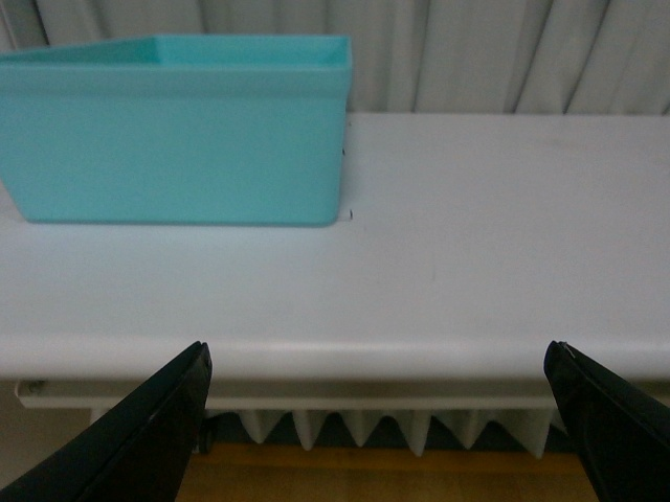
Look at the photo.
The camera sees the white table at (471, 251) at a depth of 30.2cm.
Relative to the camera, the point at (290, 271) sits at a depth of 27.7cm.
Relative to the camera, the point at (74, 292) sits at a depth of 25.7cm.
